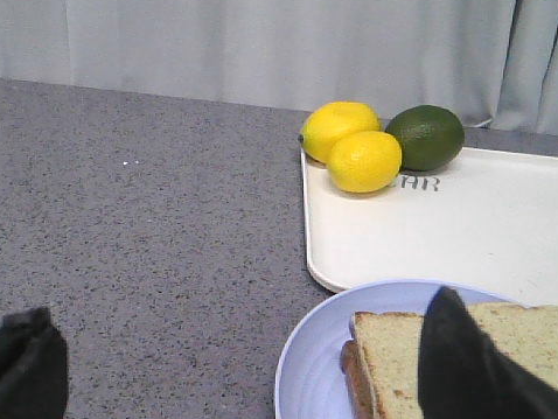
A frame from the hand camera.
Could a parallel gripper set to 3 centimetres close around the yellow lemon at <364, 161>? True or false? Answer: false
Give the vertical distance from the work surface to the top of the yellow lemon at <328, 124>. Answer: Its top is 6.2 centimetres up.
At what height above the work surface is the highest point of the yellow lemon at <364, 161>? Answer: It reaches 5.6 centimetres.
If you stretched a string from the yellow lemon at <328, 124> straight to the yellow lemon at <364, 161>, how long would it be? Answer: roughly 6.5 centimetres
